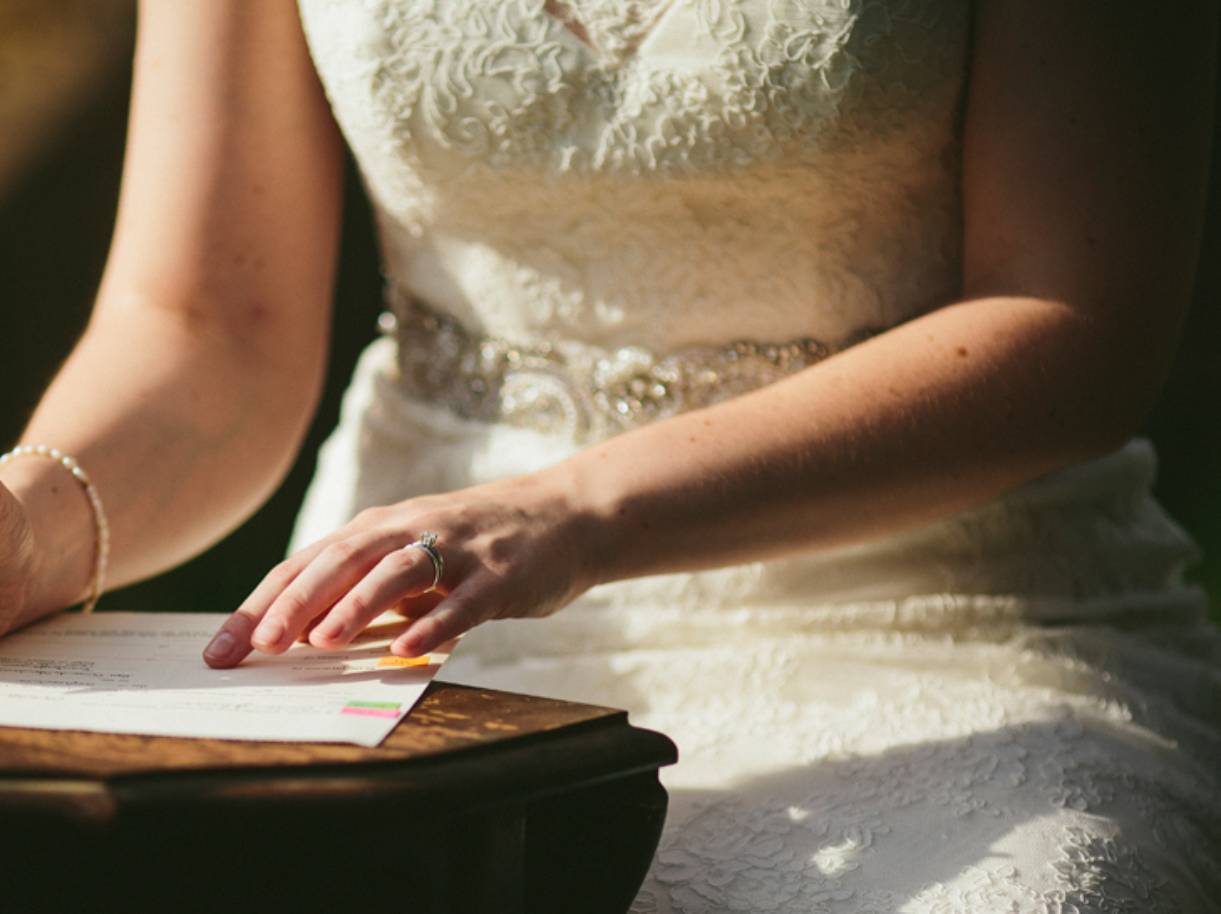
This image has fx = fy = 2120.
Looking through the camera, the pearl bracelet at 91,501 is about 1.016 meters away.
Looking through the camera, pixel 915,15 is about 0.978 meters away.
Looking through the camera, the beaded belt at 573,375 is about 1.104 meters away.
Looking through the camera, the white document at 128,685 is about 0.850 meters away.
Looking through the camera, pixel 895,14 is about 0.978 meters away.
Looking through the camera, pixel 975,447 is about 0.967 meters away.
